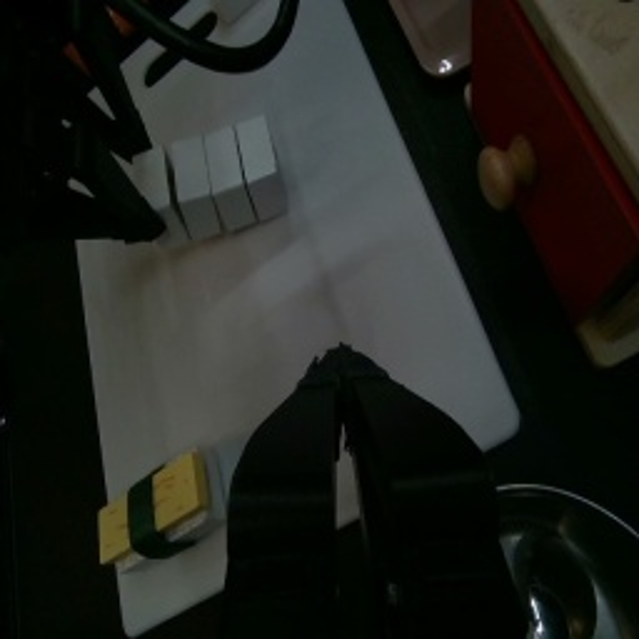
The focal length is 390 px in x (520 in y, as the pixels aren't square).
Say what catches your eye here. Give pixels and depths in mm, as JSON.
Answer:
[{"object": "cutting board", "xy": [378, 275], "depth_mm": 254}]

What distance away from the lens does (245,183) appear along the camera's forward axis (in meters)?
0.268

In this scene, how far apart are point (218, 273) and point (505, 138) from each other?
0.210 m

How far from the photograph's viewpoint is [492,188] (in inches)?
7.11

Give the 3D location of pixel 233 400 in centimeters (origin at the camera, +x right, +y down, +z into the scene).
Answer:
(-6.1, 4.2, 27.7)

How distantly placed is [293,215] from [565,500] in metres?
0.211

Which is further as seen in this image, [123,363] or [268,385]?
[123,363]

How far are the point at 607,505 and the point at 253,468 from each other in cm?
19.1

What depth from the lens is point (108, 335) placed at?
0.344 metres

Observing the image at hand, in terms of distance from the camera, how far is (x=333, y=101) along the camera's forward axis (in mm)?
299

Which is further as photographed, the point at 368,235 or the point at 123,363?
the point at 123,363

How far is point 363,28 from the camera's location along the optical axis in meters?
0.305

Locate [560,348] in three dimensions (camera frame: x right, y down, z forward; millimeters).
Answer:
(128, 11, 207)

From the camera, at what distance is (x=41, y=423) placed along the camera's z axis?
360mm

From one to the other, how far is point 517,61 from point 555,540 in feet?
0.537

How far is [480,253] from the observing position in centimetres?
23.4

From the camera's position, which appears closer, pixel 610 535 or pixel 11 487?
pixel 610 535

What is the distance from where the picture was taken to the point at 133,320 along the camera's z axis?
335mm
